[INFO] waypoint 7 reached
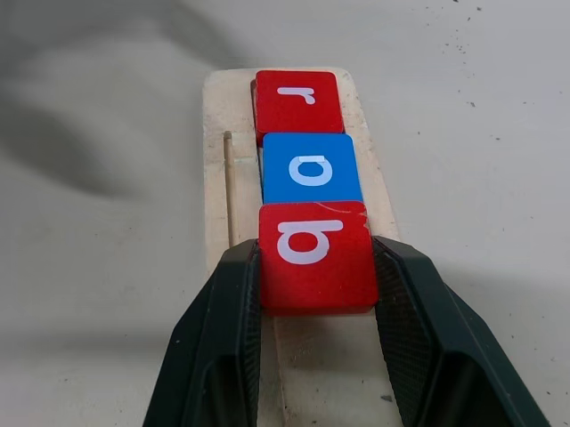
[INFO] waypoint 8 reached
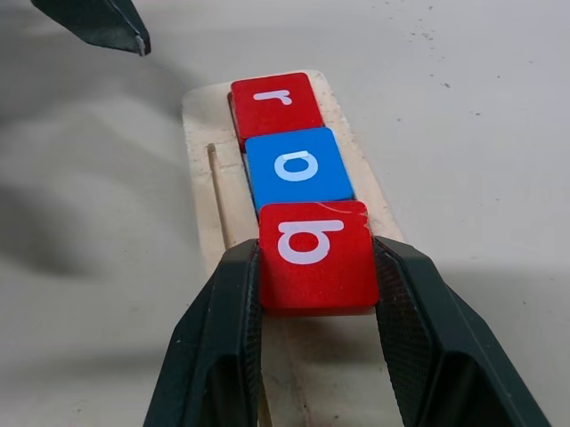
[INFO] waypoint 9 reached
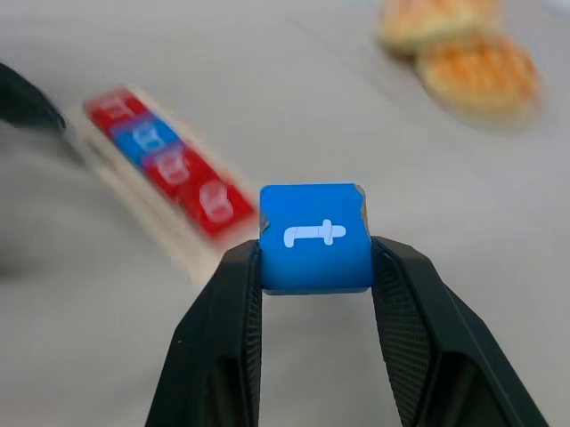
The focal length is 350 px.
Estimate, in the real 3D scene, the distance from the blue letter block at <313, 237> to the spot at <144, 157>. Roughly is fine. 135 millimetres
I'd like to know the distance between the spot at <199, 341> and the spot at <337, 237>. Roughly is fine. 47 millimetres
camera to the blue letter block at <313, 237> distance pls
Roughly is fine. 94 millimetres
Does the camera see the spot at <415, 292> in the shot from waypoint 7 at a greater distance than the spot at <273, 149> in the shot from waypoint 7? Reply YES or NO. NO
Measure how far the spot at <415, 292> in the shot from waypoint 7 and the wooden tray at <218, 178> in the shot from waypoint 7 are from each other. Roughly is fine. 67 millimetres
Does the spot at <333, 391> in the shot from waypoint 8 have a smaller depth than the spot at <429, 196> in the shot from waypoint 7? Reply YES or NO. YES
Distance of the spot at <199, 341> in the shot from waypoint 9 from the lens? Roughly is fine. 62 millimetres
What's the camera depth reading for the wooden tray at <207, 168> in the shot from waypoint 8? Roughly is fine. 116 millimetres
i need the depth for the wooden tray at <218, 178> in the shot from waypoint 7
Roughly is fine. 109 millimetres
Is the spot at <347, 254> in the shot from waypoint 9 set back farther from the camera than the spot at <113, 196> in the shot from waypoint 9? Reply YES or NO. NO
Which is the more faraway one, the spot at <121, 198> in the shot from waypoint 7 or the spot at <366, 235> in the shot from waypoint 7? The spot at <121, 198> in the shot from waypoint 7
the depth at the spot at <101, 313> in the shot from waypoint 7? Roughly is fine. 99 millimetres
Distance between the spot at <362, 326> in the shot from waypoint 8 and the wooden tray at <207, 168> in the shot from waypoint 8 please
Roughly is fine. 68 millimetres
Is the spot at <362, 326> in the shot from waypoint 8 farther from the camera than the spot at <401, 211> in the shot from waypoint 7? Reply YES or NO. NO
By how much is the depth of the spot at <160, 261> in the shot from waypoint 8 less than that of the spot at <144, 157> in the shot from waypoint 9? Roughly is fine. 84 millimetres
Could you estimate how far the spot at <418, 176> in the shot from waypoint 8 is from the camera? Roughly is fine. 125 millimetres
